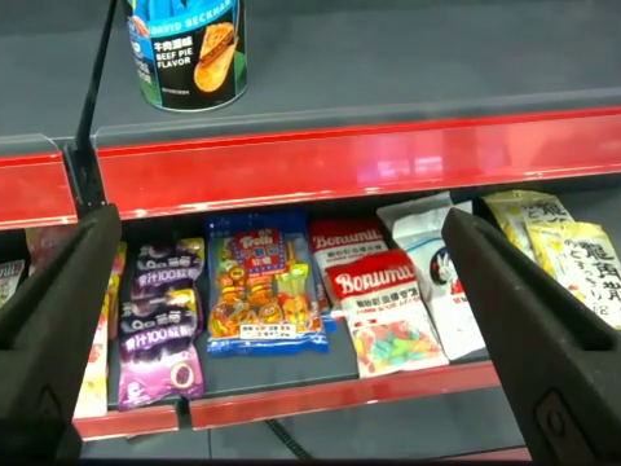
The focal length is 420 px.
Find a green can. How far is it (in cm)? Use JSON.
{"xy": [185, 52], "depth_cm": 21.4}
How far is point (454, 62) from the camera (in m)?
0.272
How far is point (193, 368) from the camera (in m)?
0.555
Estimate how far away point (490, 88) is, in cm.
24.9
